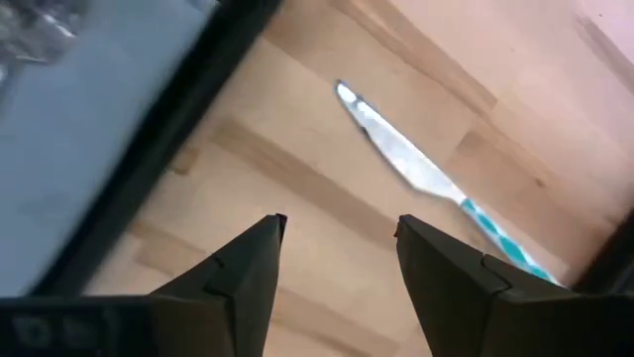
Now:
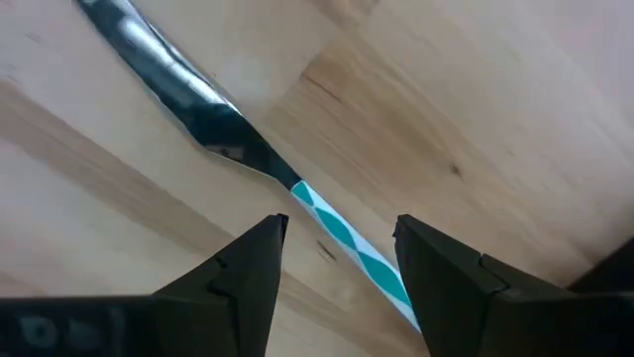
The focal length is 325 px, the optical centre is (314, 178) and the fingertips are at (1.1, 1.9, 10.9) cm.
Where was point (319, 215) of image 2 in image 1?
[478, 217]
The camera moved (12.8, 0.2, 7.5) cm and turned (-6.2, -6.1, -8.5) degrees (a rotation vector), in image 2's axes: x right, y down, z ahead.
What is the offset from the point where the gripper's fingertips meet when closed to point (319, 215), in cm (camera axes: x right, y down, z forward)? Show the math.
In image 1: (478, 217)
Lens distortion: small
With the camera's turn undone = (478, 217) rotated by (6.2, 6.1, 8.5) degrees = (516, 211)
Parallax in x = 516 - 319 = 197 px
Pixels from centre = 516 - 314 = 202 px
Depth = (focal length * move right - pixels from centre * move ahead) / parallax = (325 * 12.8 - 202 * 7.5) / 197 = (4160 - 1515) / 197 = 2645 / 197 = 13.4 cm
Right of the camera = (x - centre x) * depth / focal length = (319 - 314) * 13.4 / 325 = 0.2 cm
Down from the camera = (y - centre y) * depth / focal length = (215 - 178) * 13.4 / 325 = 1.5 cm
From the fingertips = (right, down, depth) - fingertips = (0.2, 1.5, 13.4) - (1.1, 1.9, 10.9) = (-0.9, -0.4, 2.5) cm
Between the fingers? no
